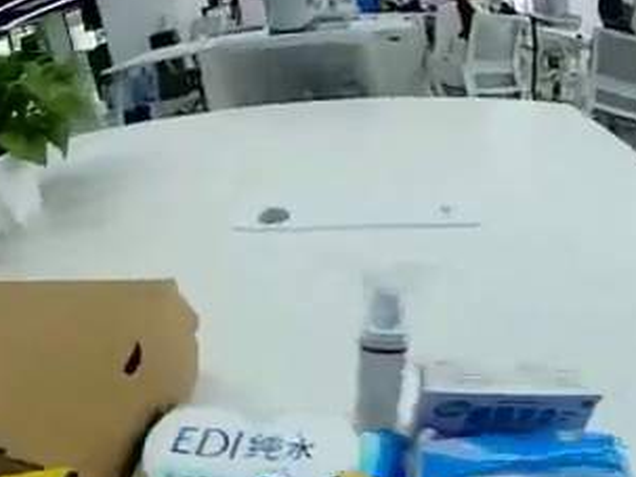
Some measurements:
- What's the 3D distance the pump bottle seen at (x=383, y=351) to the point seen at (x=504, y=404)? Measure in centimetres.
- 7.7cm.
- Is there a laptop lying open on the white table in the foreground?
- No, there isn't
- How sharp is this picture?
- It is rather blurry, with soft edges and little fine detail.
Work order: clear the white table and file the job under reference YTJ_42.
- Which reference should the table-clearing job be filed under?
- The job should be filed under reference YTJ_42.
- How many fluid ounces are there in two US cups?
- Two US cups hold 16 US fluid ounces.
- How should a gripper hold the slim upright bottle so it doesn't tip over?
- Gently, around the middle of its body
